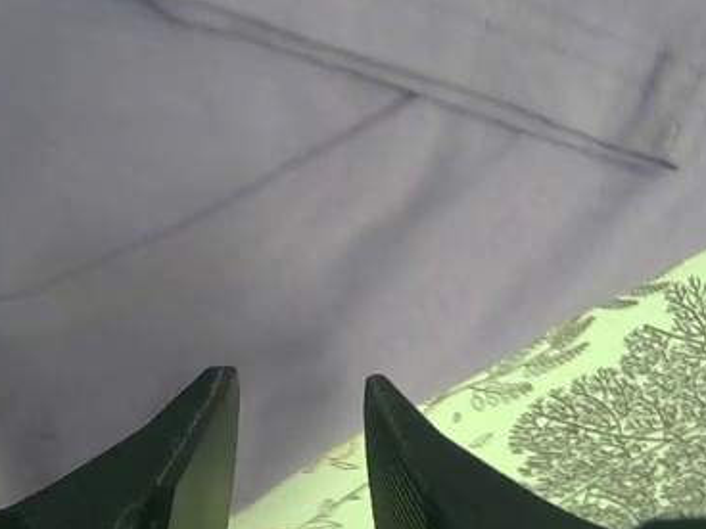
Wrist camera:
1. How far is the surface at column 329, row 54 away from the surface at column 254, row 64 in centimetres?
1.5 centimetres
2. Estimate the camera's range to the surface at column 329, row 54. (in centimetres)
15.2 centimetres
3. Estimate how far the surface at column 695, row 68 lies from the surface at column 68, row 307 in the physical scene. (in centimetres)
14.8 centimetres
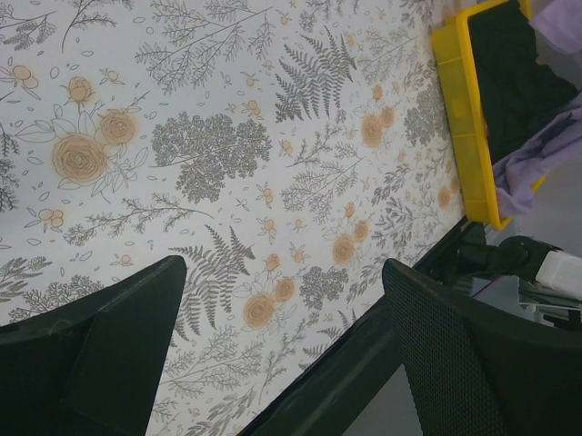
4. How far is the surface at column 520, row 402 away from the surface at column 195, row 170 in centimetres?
32.6 centimetres
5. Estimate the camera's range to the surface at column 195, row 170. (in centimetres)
35.1 centimetres
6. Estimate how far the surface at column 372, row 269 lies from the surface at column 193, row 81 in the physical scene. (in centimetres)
35.0 centimetres
